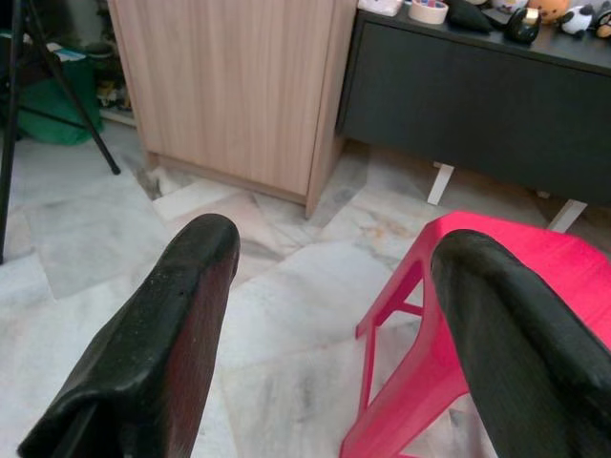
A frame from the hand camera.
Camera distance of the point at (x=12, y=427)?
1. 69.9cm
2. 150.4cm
1
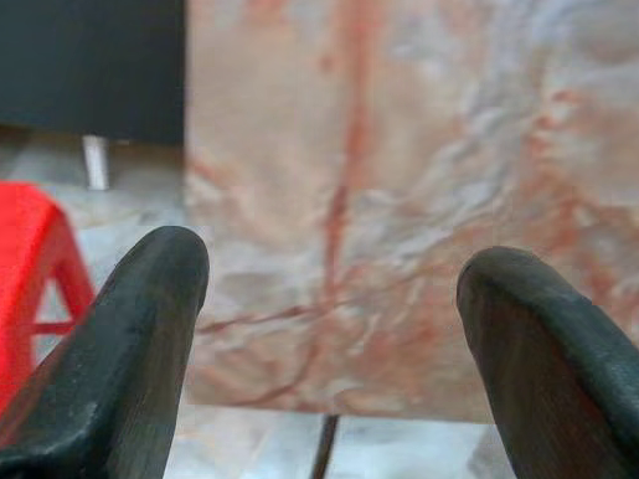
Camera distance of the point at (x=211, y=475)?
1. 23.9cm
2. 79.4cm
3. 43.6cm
2
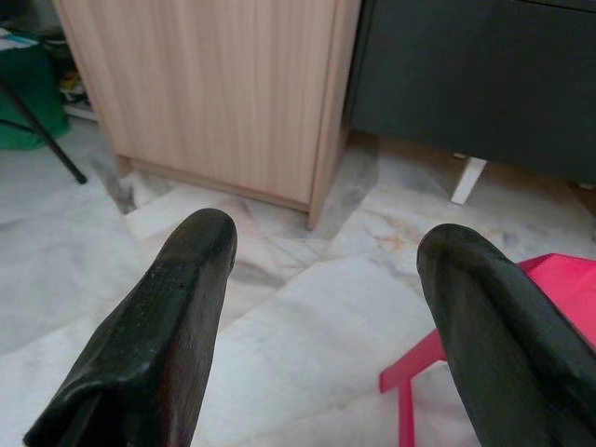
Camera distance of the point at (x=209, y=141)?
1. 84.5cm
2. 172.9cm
1
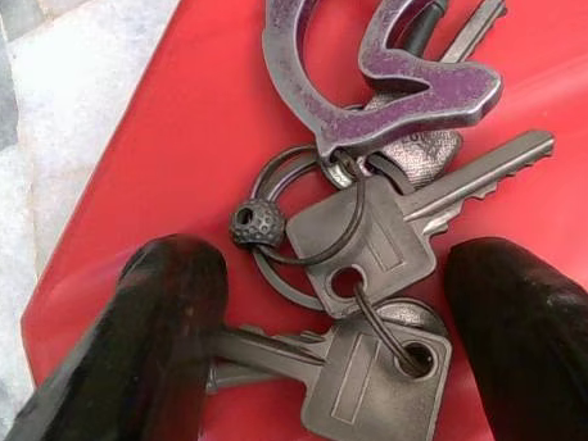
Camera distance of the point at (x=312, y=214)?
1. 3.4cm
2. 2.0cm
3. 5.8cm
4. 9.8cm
4
